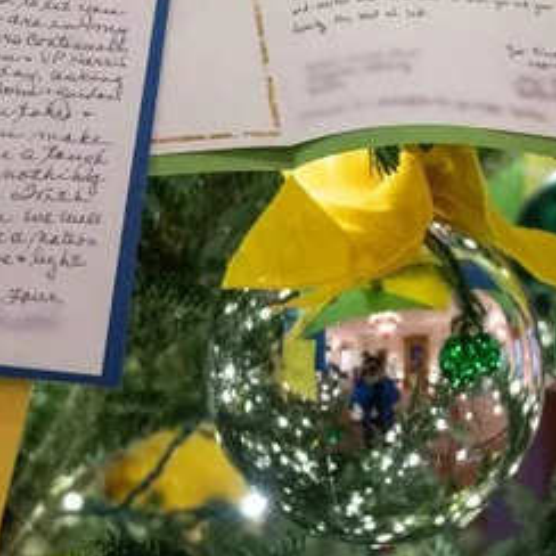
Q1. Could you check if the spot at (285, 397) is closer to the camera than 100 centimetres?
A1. yes

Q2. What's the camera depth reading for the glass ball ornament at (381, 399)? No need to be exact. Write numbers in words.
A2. sixty-six centimetres

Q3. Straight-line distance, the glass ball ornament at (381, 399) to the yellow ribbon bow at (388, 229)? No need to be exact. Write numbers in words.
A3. seven centimetres

